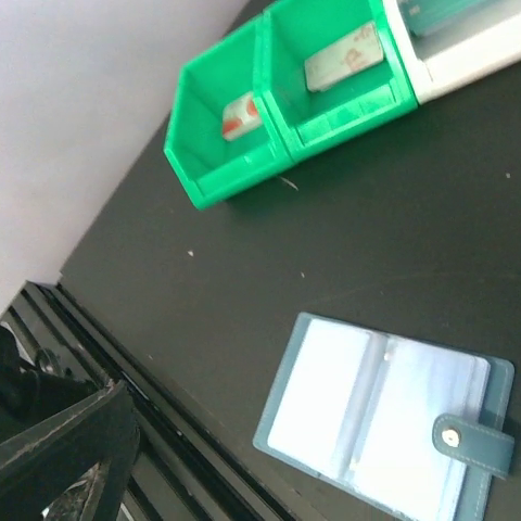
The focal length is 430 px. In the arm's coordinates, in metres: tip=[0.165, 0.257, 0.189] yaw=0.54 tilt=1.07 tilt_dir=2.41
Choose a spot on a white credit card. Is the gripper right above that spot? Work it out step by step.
White credit card: at (354, 53)
Where the gripper would land: (483, 470)
Error right in the image ~ -0.058 m
Error up in the image ~ 0.399 m
Image right, in the arm's axes = (cos(yaw), sin(yaw)) = (cos(0.54), sin(0.54)) = (0.858, 0.514)
Image up, in the arm's axes = (-sin(yaw), cos(yaw)) = (-0.514, 0.858)
Move = error right * image right + error up * image up = -0.058 * (0.858, 0.514) + 0.399 * (-0.514, 0.858) = (-0.255, 0.313) m
Goal = tip + move = (0.165, 0.257) + (-0.255, 0.313) = (-0.090, 0.570) m
Length of the move = sqrt((-0.255)**2 + 0.313**2) = 0.404 m
Lined up (within 0.02 m)? 0.404 >= 0.02, so no
